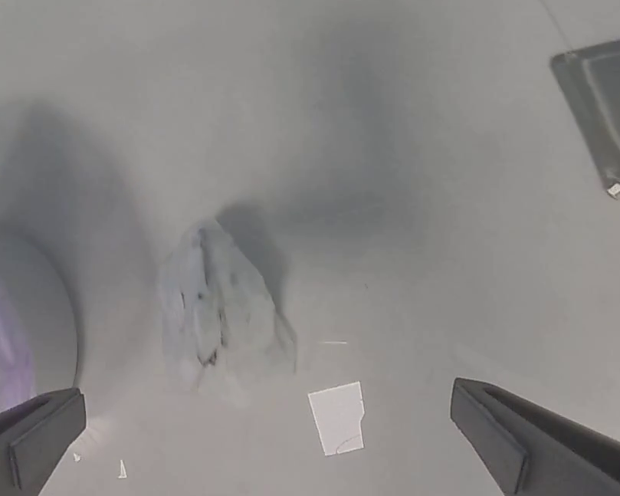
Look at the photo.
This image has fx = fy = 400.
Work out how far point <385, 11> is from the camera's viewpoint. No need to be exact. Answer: 11 inches
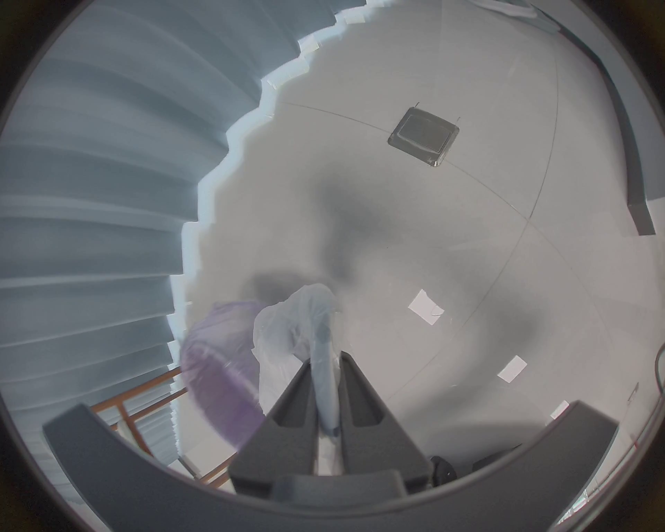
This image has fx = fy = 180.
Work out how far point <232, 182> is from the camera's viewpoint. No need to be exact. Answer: 18 inches
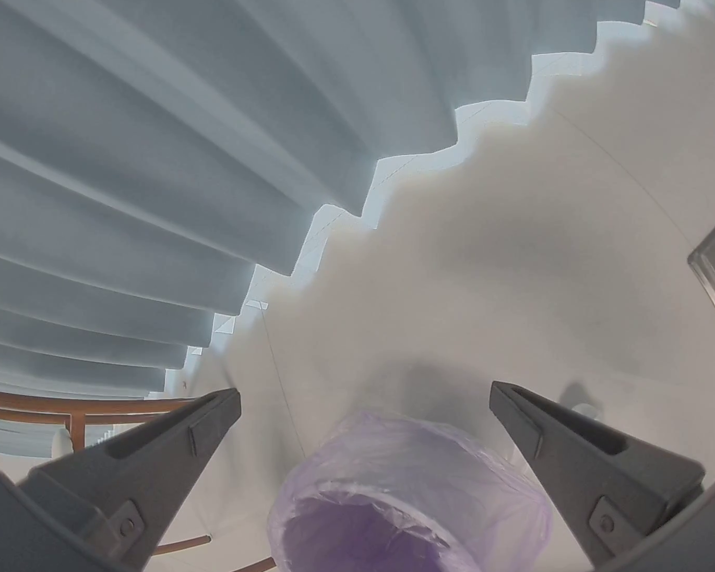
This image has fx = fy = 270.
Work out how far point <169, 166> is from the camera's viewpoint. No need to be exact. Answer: 13 inches
